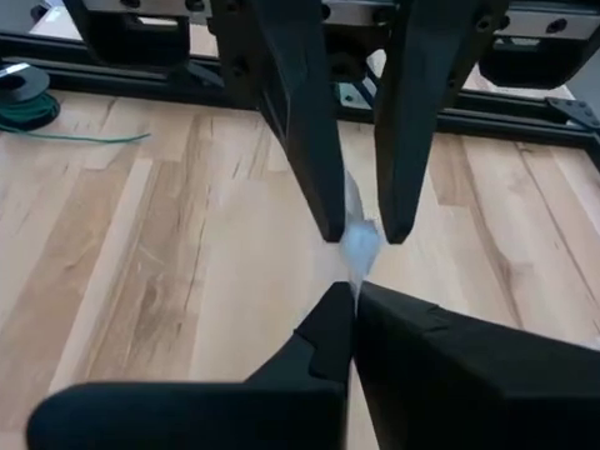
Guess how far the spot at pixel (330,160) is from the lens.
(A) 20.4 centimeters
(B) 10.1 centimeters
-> (B)
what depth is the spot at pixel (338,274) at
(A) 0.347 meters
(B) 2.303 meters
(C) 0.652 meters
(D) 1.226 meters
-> (A)
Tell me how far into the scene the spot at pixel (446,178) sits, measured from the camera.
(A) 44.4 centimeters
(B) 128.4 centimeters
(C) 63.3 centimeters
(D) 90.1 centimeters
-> (A)
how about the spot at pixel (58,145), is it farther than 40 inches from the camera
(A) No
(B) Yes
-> (A)
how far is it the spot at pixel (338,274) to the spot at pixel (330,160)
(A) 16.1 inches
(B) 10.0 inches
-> (B)
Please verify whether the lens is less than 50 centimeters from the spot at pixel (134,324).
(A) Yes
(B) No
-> (A)
